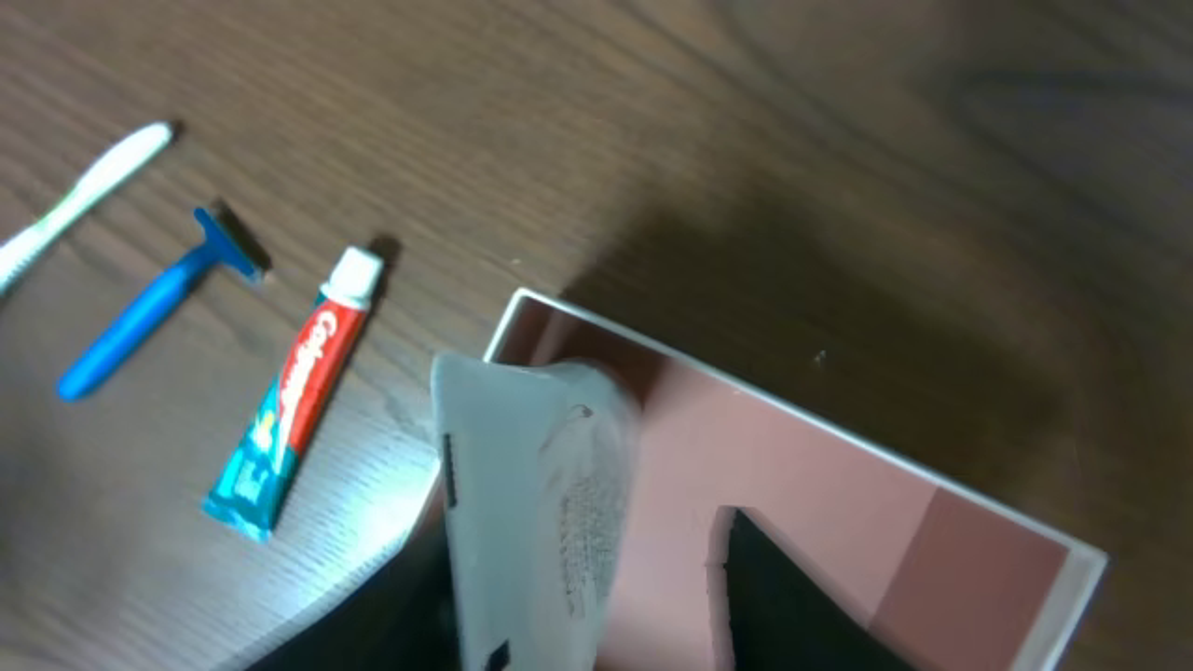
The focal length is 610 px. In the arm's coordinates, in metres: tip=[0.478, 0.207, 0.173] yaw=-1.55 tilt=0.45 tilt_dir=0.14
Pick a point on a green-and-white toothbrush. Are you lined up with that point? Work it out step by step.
Green-and-white toothbrush: pixel (138, 148)
Where the gripper would land: (616, 415)
Error right in the picture ~ -0.221 m
Error up in the picture ~ 0.122 m
Picture right, in the arm's axes = (cos(yaw), sin(yaw)) = (cos(-1.55), sin(-1.55)) = (0.021, -1.000)
Picture up, in the arm's axes = (-sin(yaw), cos(yaw)) = (1.000, 0.021)
Move = error right * picture right + error up * picture up = -0.221 * (0.021, -1.000) + 0.122 * (1.000, 0.021) = (0.117, 0.224) m
New position = tip + move = (0.478, 0.207) + (0.117, 0.224) = (0.595, 0.431) m
Length of the move = sqrt(0.117**2 + 0.224**2) = 0.253 m
Lined up (within 0.02 m)? 0.253 >= 0.02, so no
